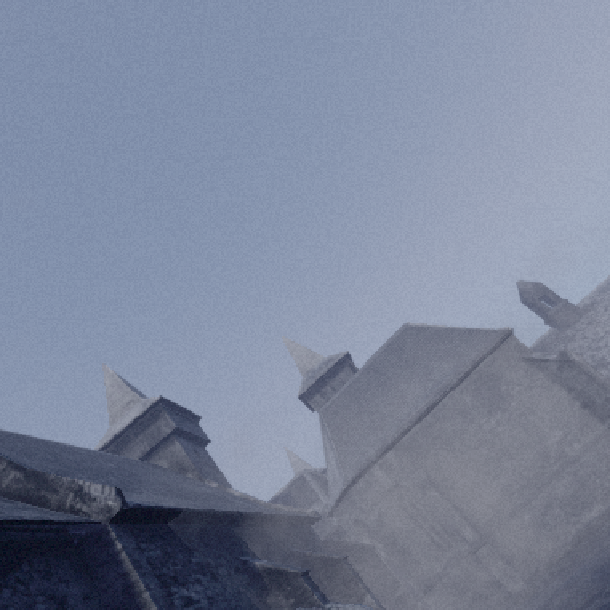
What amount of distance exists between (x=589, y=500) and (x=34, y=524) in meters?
20.0

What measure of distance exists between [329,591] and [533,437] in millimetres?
11487

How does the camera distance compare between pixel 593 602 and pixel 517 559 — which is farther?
pixel 517 559

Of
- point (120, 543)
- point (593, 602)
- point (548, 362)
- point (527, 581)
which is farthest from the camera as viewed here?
point (548, 362)

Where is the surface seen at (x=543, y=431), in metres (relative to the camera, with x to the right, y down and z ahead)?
(9.65, 5.33, 21.07)

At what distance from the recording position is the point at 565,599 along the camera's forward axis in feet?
48.8

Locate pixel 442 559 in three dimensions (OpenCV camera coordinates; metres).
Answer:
(5.85, 11.01, 21.20)

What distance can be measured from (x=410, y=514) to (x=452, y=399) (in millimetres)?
5456

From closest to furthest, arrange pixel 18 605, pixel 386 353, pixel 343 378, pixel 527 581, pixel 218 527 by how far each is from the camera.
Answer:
pixel 18 605 → pixel 218 527 → pixel 527 581 → pixel 386 353 → pixel 343 378

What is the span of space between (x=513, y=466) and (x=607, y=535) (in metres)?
4.01

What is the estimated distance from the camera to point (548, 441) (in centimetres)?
2092

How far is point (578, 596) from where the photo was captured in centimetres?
1422

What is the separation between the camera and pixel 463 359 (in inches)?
921

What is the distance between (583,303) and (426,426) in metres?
23.3

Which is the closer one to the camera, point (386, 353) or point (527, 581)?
point (527, 581)

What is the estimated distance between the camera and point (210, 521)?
11.1 m

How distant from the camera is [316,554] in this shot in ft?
47.8

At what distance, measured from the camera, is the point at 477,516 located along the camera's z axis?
21005mm

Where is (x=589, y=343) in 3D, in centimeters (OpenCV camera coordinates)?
(1898, 292, 3562)

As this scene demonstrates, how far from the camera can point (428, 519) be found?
21888 millimetres

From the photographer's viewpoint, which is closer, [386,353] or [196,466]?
[196,466]

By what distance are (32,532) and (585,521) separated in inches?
786

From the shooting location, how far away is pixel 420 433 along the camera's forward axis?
22845 millimetres
